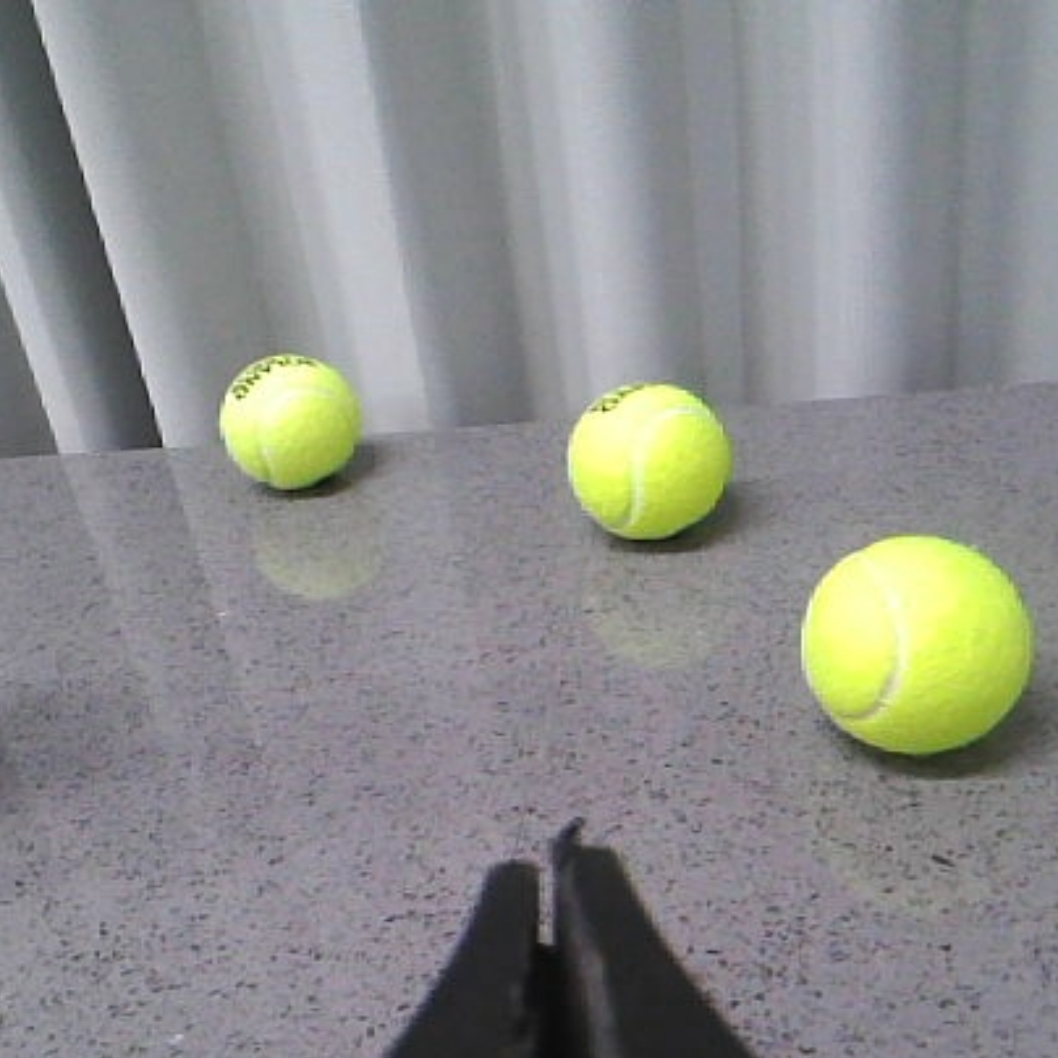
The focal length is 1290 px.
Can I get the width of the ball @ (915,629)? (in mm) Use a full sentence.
The ball @ (915,629) is approximately 65 mm in width.
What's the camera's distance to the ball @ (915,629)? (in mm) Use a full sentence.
The range from the camera to the ball @ (915,629) is 367 mm.
